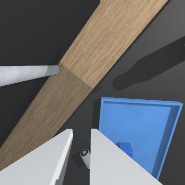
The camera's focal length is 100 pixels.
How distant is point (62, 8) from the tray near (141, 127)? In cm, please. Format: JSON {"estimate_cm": 58.7}
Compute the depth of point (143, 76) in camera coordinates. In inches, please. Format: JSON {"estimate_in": 9.2}
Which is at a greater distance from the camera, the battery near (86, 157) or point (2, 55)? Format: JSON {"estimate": "point (2, 55)"}
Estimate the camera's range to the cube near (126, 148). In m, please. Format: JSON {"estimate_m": 0.262}
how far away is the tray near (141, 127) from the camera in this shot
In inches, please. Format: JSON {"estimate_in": 10.6}
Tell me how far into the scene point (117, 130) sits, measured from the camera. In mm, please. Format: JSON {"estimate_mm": 273}
